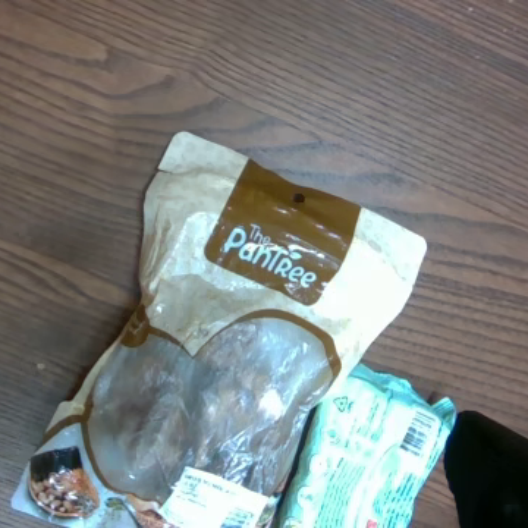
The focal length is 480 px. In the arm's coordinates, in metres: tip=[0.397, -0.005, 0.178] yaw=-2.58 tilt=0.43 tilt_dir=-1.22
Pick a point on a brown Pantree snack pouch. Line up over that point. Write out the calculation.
Brown Pantree snack pouch: at (276, 273)
Going straight down, the gripper lands at: (178, 321)
Gap right in the image ≈ 0.052 m
Gap up in the image ≈ 0.024 m
Image right, in the arm's axes = (cos(yaw), sin(yaw)) = (cos(-2.58), sin(-2.58)) = (-0.846, -0.533)
Image up, in the arm's axes = (-sin(yaw), cos(yaw)) = (0.533, -0.846)
Move = gap right × image right + gap up × image up = 0.052 × (-0.846, -0.533) + 0.024 × (0.533, -0.846) = (-0.031, -0.048) m
Goal = tip + move = (0.397, -0.005) + (-0.031, -0.048) = (0.366, -0.053) m
Length of the move = √((-0.031)² + (-0.048)²) = 0.057 m
Lined up before the move (within 0.02 m)? 0.057 ≥ 0.02, so no
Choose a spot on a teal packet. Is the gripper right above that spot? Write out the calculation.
Teal packet: at (377, 433)
Going straight down, the gripper lands at: (178, 321)
Gap right in the image ≈ 0.114 m
Gap up in the image ≈ -0.067 m
Image right, in the arm's axes = (cos(yaw), sin(yaw)) = (cos(-2.58), sin(-2.58)) = (-0.846, -0.533)
Image up, in the arm's axes = (-sin(yaw), cos(yaw)) = (0.533, -0.846)
Move = gap right × image right + gap up × image up = 0.114 × (-0.846, -0.533) + (-0.067) × (0.533, -0.846) = (-0.132, -0.004) m
Goal = tip + move = (0.397, -0.005) + (-0.132, -0.004) = (0.265, -0.009) m
Length of the move = √((-0.132)² + (-0.004)²) = 0.132 m
Lined up (within 0.02 m)? 0.132 ≥ 0.02, so no
